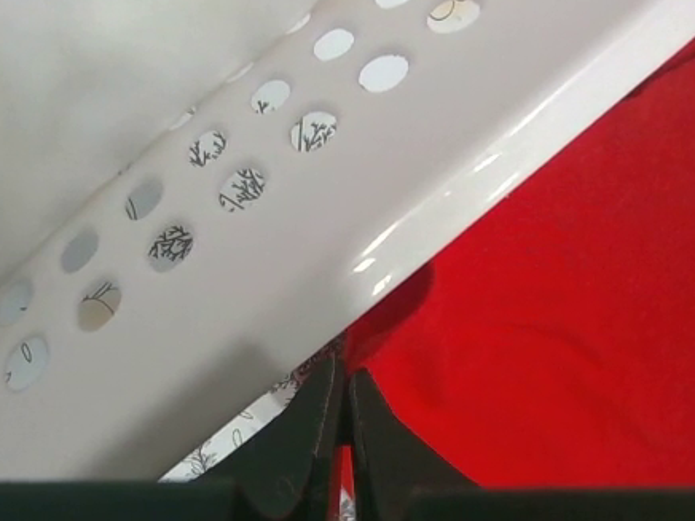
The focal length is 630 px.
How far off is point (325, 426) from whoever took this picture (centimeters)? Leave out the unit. 10.0
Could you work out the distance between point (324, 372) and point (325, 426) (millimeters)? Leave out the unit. 33
